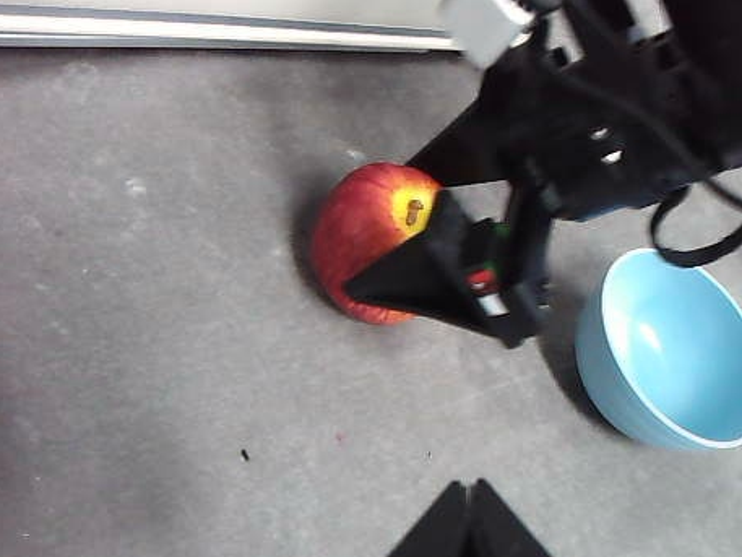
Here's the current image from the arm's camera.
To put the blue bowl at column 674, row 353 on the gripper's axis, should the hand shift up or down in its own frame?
down
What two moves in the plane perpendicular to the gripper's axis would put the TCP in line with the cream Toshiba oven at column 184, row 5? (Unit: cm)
14 left / 9 up
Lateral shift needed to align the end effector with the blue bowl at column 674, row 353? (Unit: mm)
129 right
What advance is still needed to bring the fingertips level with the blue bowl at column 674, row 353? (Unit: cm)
33
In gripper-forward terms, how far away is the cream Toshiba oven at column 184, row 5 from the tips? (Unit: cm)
28
